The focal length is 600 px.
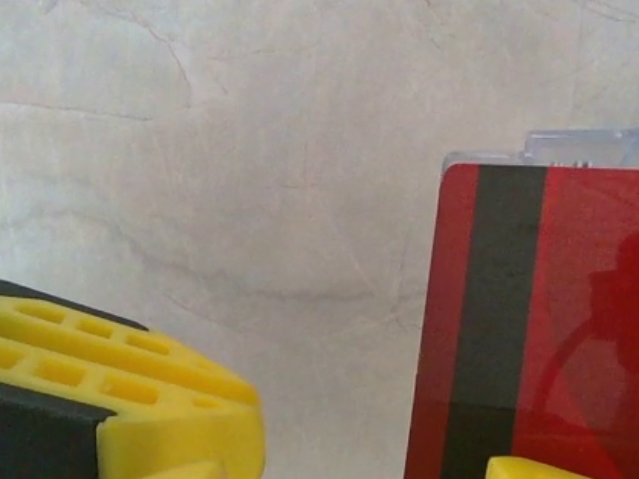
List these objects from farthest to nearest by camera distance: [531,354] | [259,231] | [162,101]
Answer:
1. [162,101]
2. [259,231]
3. [531,354]

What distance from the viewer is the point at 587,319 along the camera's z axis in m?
0.088

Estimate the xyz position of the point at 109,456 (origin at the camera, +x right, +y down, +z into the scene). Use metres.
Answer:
(-0.032, 0.033, 0.092)

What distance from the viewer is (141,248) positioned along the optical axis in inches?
9.60

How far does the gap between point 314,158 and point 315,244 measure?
3.0 centimetres

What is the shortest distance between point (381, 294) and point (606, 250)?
0.353ft

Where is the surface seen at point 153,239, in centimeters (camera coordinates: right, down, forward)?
(-6.5, 0.0, 24.1)

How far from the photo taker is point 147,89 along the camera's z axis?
25.0 cm

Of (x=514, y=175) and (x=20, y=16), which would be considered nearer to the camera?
(x=514, y=175)

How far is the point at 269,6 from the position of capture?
223mm

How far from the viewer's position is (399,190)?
19.2 cm

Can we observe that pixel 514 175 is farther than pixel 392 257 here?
No

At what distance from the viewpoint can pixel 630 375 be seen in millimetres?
85

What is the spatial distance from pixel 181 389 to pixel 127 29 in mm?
191

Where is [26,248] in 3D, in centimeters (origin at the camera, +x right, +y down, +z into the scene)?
(-13.3, 0.4, 27.8)

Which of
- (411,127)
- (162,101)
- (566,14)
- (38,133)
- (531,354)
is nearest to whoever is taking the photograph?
(531,354)

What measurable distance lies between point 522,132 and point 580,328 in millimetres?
99

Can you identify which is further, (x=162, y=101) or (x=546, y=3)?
(x=162, y=101)

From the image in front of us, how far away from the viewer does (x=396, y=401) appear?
0.186 meters

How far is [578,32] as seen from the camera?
16.9 centimetres

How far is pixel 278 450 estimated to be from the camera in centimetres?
20.5

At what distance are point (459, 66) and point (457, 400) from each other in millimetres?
122
